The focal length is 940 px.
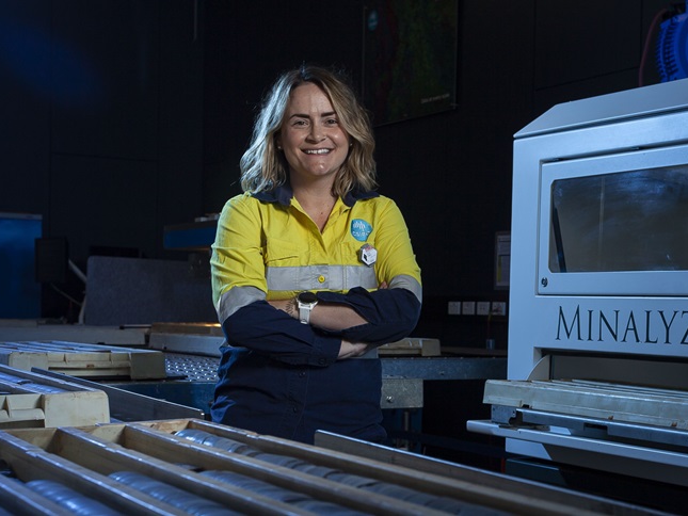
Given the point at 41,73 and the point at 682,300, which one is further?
the point at 41,73

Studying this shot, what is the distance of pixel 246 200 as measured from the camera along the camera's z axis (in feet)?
5.71

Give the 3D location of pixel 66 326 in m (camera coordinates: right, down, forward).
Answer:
(-1.16, 0.29, 4.00)

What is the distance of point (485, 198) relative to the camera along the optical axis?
4.25 m

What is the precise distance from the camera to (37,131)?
657 centimetres

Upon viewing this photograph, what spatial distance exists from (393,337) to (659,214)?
635mm

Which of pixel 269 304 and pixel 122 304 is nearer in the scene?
pixel 269 304

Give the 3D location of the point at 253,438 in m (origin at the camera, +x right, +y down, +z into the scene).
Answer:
(-0.09, 0.18, 0.94)

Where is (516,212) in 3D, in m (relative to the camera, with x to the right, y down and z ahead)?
(0.40, -0.11, 2.18)

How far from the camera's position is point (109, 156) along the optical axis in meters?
6.81

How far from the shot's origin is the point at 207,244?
14.9ft

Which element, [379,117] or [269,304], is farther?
[379,117]

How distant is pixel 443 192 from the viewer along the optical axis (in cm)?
458

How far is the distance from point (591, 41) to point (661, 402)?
2506 mm

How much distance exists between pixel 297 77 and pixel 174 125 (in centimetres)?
549

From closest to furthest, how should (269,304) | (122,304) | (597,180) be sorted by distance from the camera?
1. (269,304)
2. (597,180)
3. (122,304)

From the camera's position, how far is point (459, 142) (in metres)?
4.48

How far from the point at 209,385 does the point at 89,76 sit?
513 centimetres

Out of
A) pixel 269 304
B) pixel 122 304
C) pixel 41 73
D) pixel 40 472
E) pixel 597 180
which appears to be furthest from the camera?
pixel 41 73

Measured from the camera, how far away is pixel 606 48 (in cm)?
366

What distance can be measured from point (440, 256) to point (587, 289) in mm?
2615

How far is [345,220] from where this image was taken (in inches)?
69.8

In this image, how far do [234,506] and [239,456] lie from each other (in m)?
0.15
